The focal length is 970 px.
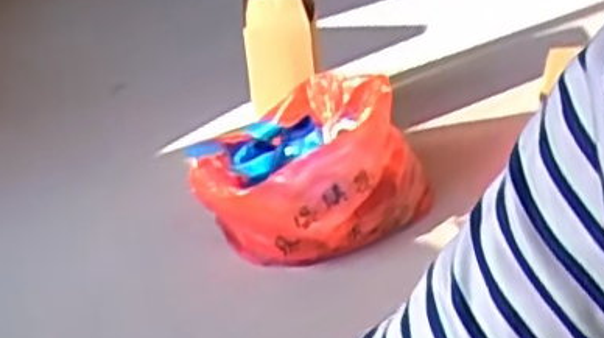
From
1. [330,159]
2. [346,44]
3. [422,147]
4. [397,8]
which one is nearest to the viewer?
[330,159]

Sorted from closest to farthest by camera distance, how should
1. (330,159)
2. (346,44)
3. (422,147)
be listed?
(330,159) → (422,147) → (346,44)

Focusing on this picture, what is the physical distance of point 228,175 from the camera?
1.704m

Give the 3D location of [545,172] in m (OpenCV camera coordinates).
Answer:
(0.066, 0.001, 0.260)

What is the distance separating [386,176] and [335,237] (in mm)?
136

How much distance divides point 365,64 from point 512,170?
6.600ft

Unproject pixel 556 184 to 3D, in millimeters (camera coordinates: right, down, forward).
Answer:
(67, 4, 255)

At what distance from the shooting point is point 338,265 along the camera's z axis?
5.486ft

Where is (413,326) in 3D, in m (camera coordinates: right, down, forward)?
(0.033, 0.046, 0.286)

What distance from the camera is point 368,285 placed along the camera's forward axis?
1.726m

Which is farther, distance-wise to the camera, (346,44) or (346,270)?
(346,44)

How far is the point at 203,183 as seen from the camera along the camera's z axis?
1632mm

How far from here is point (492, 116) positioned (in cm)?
204.1

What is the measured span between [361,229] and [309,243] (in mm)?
92

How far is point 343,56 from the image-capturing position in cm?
223.6

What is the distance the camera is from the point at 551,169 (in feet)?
0.845

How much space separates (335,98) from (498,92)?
53.8cm

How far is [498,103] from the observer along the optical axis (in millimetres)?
2075

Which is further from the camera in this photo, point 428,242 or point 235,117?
point 235,117

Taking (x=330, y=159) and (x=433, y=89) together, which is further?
(x=433, y=89)

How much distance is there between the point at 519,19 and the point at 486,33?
0.521 feet

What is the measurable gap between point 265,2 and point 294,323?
22.20 inches

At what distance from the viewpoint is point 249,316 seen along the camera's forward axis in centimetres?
166.5
